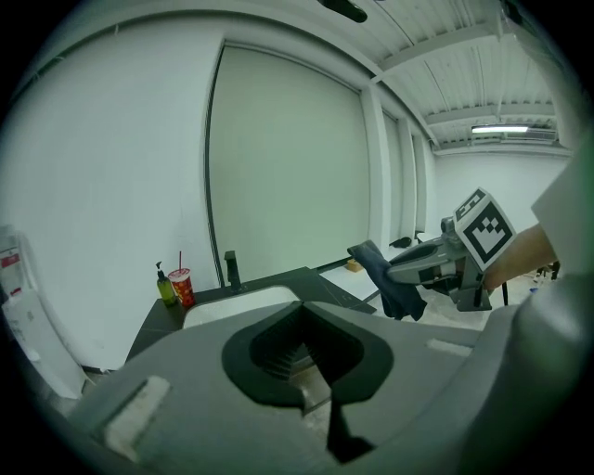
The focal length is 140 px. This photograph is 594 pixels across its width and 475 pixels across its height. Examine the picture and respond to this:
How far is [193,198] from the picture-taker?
0.558m

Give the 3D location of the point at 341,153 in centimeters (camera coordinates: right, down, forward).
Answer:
(40.9, -76.8, 118.6)

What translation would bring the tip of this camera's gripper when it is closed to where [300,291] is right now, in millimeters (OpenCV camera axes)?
(2, 185, 447)

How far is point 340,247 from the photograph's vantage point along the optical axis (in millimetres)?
1350

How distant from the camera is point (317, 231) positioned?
118.9 cm

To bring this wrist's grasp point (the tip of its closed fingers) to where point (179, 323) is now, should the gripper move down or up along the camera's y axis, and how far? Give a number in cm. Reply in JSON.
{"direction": "down", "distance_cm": 24.4}

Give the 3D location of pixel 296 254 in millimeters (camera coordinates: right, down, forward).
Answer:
(-10, 163, 1123)

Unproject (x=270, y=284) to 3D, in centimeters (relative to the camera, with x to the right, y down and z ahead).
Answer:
(-12.4, 22.8, 61.4)

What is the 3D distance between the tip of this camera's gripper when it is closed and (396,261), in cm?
18.7

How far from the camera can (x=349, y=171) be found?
1265 millimetres

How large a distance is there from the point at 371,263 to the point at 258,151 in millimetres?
968

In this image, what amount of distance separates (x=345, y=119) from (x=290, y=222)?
4.025ft

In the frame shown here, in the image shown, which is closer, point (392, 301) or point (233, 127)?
point (392, 301)

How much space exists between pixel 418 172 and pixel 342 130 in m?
2.322

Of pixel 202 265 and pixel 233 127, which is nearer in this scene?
pixel 202 265

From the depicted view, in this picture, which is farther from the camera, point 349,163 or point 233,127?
point 349,163

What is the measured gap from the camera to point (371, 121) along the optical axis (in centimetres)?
125.6

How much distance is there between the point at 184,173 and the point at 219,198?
28.8cm

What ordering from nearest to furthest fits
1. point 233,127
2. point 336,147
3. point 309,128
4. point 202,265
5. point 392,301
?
point 392,301 < point 202,265 < point 233,127 < point 309,128 < point 336,147

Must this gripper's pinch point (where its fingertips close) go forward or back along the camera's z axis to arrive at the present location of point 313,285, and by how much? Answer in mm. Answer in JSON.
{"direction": "forward", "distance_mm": 493}

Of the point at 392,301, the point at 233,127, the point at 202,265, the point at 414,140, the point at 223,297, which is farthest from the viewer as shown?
the point at 414,140

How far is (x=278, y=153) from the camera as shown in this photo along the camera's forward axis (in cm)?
91.8

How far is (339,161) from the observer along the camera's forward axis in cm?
118.9

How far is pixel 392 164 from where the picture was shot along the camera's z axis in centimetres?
174.5

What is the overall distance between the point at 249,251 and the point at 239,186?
0.442m

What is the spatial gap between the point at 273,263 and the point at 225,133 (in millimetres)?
967

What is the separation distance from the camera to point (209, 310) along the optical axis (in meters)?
0.427
